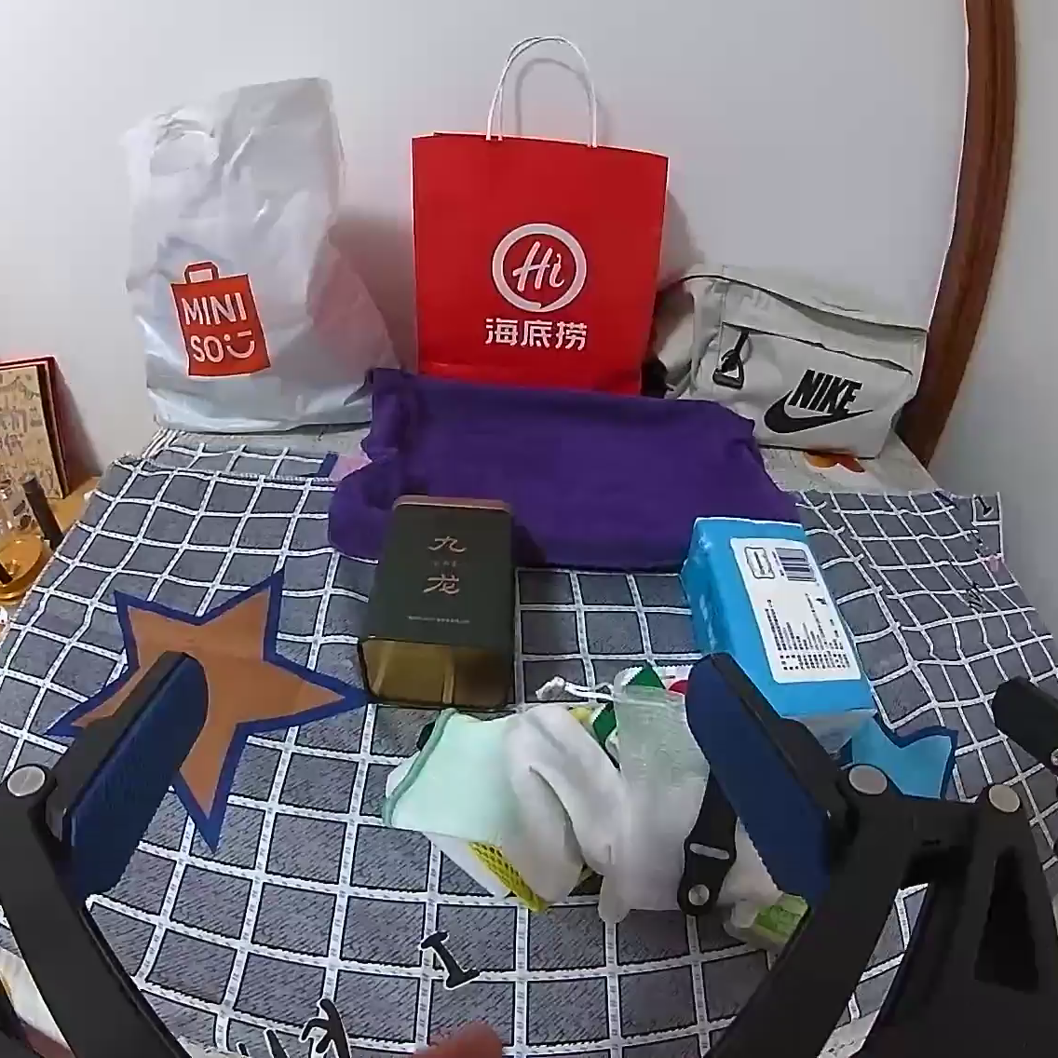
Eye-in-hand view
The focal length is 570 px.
Query: In a depth map coloured red for near and blue for far, would the grey Nike pouch at (793, 368) be redder than the blue tissue pack at (775, 610)?
Result: no
Query: To drop the brown star at (235, 675) out of the shot soonest, which way should the camera pan, right or left?
Result: right
